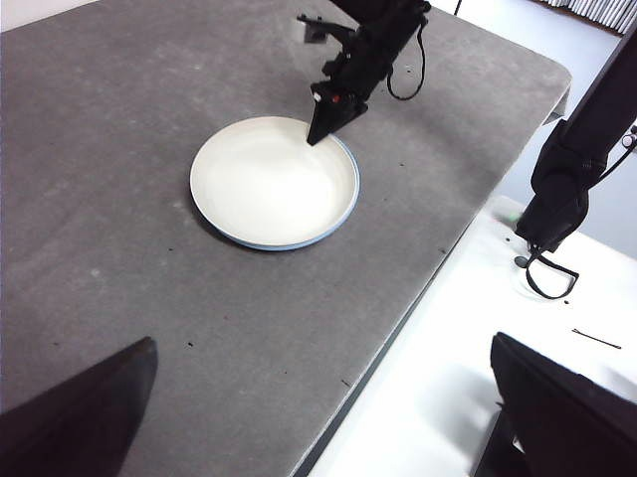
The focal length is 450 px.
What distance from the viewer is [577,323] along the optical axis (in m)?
0.527

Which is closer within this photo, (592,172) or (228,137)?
(592,172)

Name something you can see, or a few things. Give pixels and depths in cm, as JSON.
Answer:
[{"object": "white plate", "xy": [269, 179], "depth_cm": 59.9}]

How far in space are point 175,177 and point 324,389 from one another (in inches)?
13.14

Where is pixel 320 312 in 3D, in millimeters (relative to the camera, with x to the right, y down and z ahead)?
(-5, 81, 495)

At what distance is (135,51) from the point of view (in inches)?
29.65

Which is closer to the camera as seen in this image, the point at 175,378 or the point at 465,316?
the point at 175,378

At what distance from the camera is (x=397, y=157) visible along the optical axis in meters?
0.677

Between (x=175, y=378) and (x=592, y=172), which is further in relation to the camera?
(x=592, y=172)

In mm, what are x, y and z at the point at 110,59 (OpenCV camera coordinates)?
(-345, -290, 730)

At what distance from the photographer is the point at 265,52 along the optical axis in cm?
80.9

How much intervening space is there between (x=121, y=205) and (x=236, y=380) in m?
0.264

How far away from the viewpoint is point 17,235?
503mm

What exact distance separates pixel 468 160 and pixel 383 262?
0.840 ft

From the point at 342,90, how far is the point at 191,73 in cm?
30.0

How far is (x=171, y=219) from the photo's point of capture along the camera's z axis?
54.6 cm

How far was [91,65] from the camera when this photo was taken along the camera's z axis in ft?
2.339

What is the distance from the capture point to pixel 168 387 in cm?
42.3
